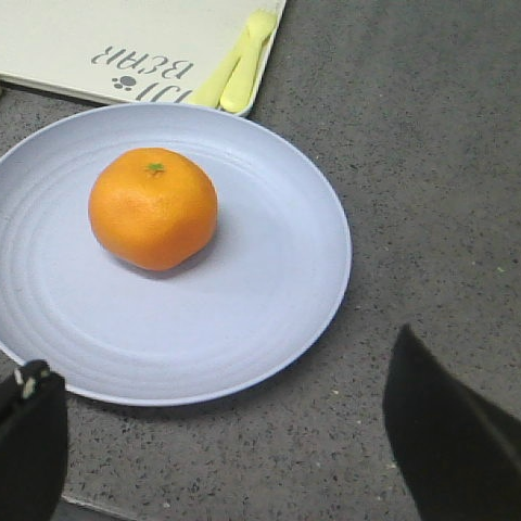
Prompt: In the camera's picture, would you move the gripper up or down to point at the pale yellow utensil?
Response: Up.

Prompt: Tell me whether the plate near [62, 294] is left or right of the end effector.
Response: Left.

Prompt: Please report the left/right offset of the orange from the gripper. Use millimeters.
Response: Left 36 mm.

Prompt: The pale yellow utensil, left or right of the fingertips, and how much? Use millimeters.
Response: Right 19 mm.

Prompt: Ignoring left-right and up-down, how far ahead of the fingers along the gripper's axis is the plate? Use millimeters.
Response: Roughly 185 mm.

